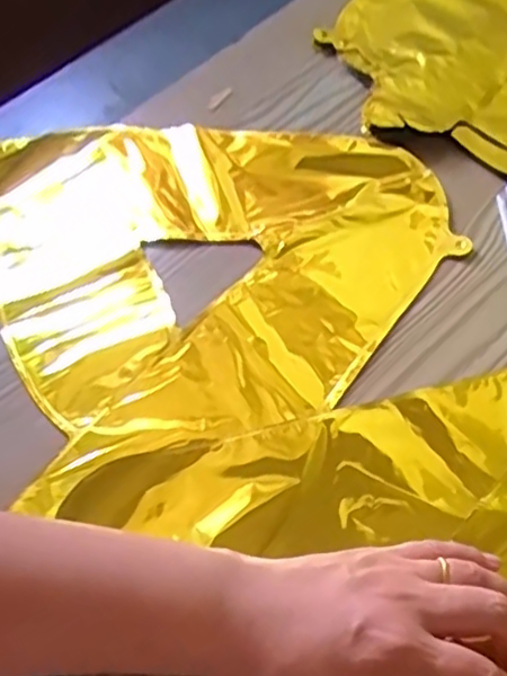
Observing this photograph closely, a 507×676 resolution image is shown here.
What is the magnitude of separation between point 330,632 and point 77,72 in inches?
21.02

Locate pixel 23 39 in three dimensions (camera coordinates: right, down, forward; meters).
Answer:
(-0.315, -0.403, 1.168)

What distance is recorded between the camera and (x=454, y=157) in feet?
1.74

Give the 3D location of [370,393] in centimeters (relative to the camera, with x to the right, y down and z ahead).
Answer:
(6.7, 3.2, 40.7)

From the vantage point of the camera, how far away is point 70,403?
1.377 feet

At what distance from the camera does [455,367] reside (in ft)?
1.35

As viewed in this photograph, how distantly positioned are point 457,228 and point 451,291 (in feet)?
0.18

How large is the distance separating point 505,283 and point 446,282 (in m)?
0.04

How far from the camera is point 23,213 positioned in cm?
52.5

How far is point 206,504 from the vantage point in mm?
361

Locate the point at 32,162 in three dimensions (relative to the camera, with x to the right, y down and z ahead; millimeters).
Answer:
(-153, -117, 566)

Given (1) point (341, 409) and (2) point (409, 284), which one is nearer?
(1) point (341, 409)

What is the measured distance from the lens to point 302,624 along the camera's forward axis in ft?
0.90

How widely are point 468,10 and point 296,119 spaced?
0.604ft

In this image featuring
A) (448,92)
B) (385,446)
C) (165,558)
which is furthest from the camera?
(448,92)

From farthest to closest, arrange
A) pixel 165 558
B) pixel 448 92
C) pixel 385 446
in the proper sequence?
pixel 448 92
pixel 385 446
pixel 165 558

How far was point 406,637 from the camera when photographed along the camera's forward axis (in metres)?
0.26

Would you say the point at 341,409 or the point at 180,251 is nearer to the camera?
the point at 341,409

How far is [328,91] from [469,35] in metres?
0.12

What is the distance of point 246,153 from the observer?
0.55 m

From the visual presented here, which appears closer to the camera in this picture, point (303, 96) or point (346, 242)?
point (346, 242)

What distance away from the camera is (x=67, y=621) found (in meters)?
0.28

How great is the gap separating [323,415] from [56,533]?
0.539 feet
